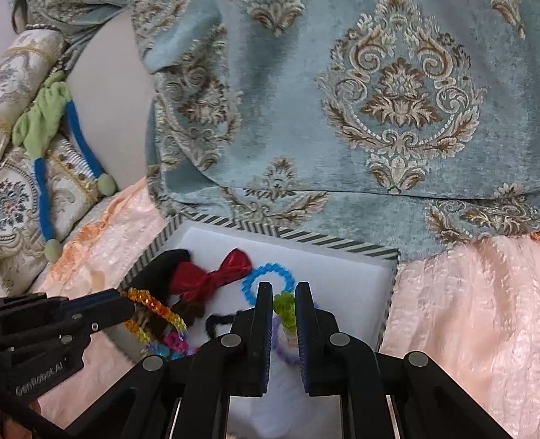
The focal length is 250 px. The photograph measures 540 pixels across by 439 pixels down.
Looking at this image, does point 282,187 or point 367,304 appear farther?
point 282,187

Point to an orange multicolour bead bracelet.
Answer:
(152,313)

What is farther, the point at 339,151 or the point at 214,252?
the point at 214,252

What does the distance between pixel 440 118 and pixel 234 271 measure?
316mm

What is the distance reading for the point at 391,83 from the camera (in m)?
0.253

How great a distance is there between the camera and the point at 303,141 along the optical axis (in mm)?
340

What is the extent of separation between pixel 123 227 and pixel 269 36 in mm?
444

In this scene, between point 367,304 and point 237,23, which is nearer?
point 367,304

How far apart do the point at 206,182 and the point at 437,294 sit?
0.409 metres

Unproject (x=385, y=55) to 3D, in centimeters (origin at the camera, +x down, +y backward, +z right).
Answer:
(-20.3, -24.2, 14.0)

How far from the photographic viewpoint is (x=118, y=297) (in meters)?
0.149

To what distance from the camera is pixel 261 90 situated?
0.331 m

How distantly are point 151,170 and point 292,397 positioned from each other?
18.03 inches

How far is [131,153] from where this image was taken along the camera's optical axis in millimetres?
607

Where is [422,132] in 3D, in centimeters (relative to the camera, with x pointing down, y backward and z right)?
(-10.8, -25.9, 18.5)

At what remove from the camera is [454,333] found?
170mm

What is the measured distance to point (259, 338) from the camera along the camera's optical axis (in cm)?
8.2

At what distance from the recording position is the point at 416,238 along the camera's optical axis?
0.269 metres
